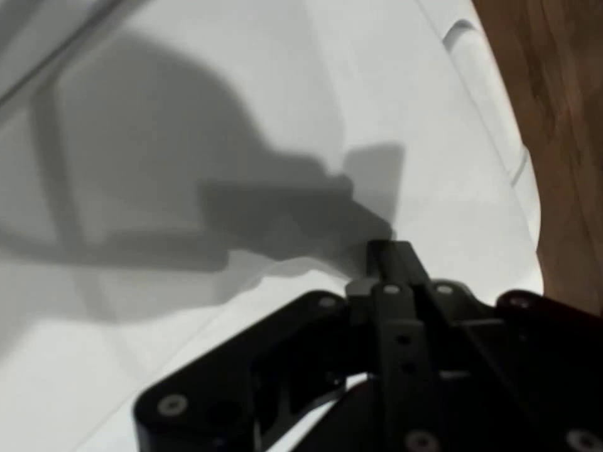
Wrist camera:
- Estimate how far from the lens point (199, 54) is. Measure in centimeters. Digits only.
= 12.5
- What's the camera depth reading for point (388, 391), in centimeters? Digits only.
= 8.0
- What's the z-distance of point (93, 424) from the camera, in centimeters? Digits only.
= 14.9
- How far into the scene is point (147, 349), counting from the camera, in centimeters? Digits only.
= 14.8
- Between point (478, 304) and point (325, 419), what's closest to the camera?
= point (325, 419)
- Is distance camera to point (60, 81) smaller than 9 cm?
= no
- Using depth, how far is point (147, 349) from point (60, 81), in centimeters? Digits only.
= 8.3
